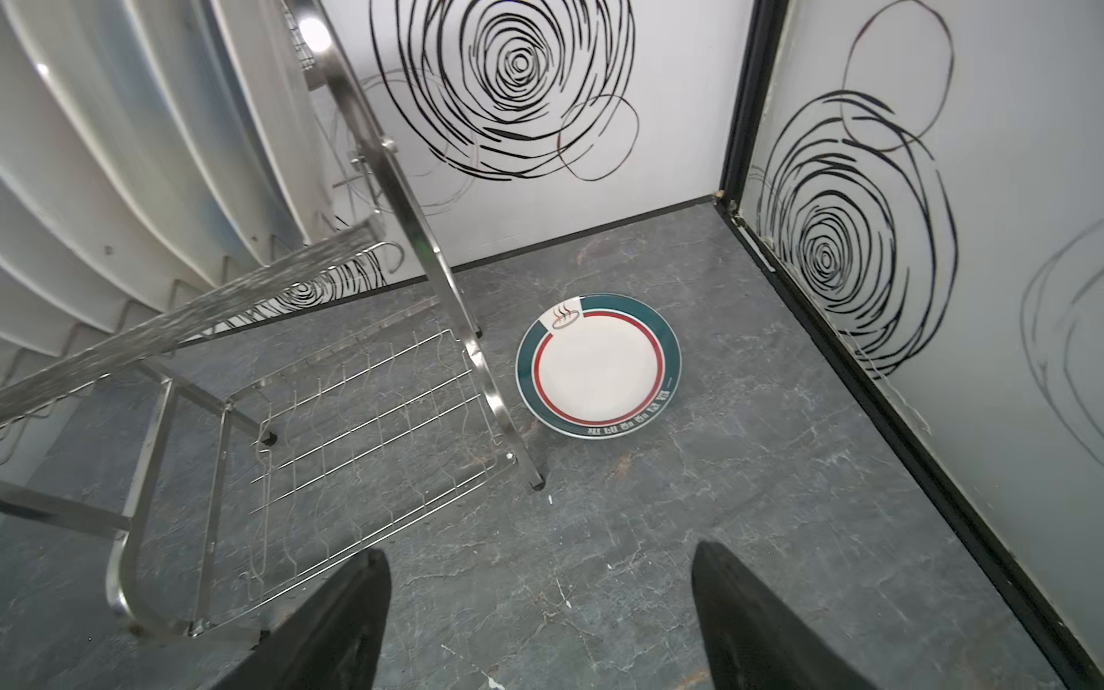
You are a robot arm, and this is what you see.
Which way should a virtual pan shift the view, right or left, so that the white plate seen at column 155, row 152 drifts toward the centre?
Left
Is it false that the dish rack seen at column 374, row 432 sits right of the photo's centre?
Yes
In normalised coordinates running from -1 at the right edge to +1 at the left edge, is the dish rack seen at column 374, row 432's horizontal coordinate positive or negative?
Positive
